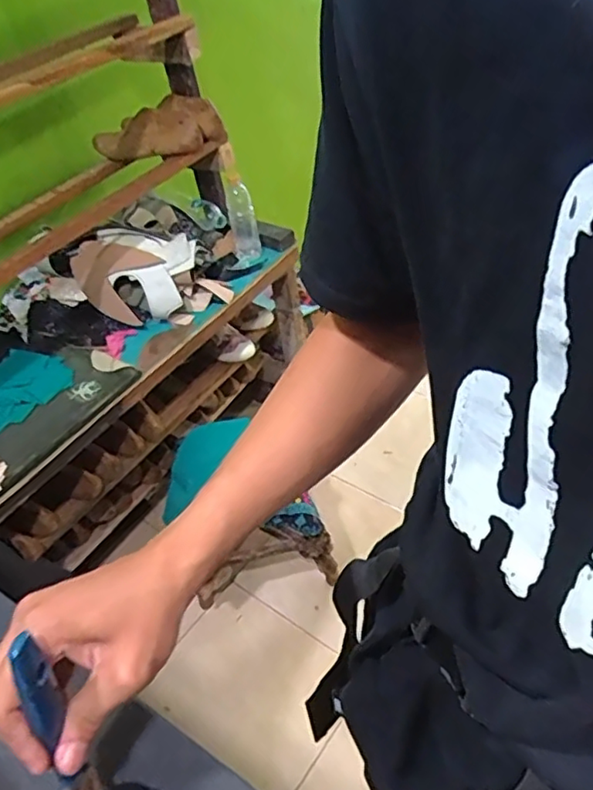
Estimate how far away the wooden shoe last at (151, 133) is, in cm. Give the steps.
Edge pixels: (97, 151), (218, 113)
True size ≈ 26.3 cm
Size in the image = √((218 − 97)² + (151 − 113)²) = 127 px
Focal length ≈ 610 px
Distance from the camera = focal length × true size / size in the image = 610 × 26.3 / 127 = 126.3 cm
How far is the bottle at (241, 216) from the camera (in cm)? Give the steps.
Edge pixels: (235, 173), (249, 267)
True size ≈ 21.1 cm
Size in the image = √((249 − 235)² + (267 − 173)²) = 95 px
Distance from the camera = focal length × true size / size in the image = 610 × 21.1 / 95 = 135.5 cm
